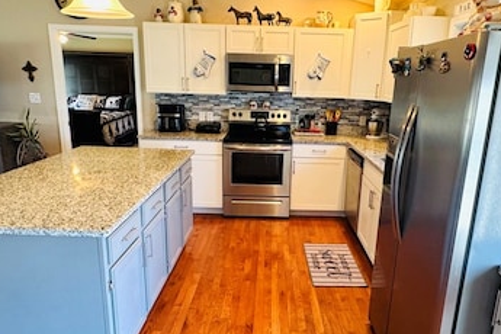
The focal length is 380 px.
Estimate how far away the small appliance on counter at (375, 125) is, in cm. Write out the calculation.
Opposite edges: (374, 108), (374, 138)
True size ≈ 34.0 cm
Size in pixels = 138 − 108 = 30 px
Depth = focal length × true size / size in pixels = 380 × 34.0 / 30 = 430.7 cm
